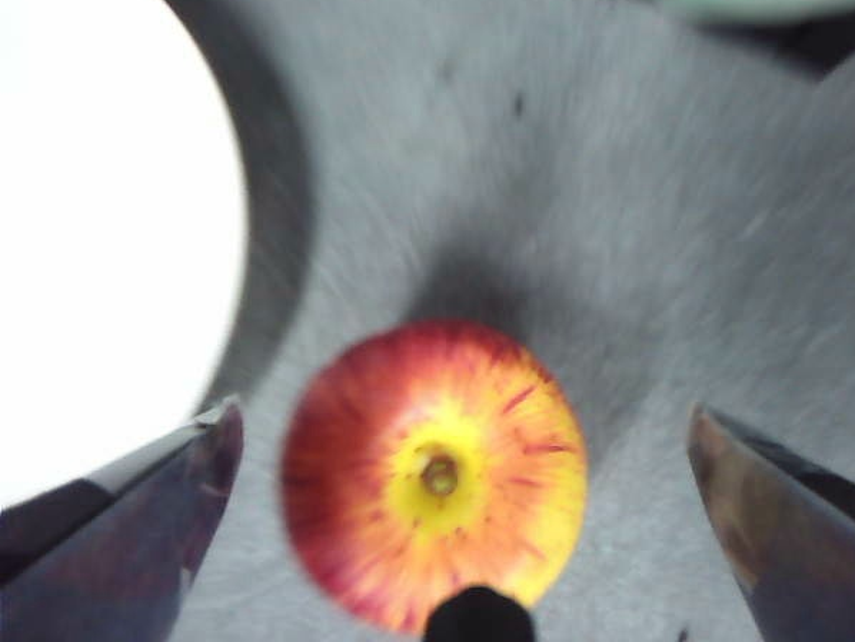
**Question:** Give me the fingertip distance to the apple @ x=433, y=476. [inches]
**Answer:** 0.5 in

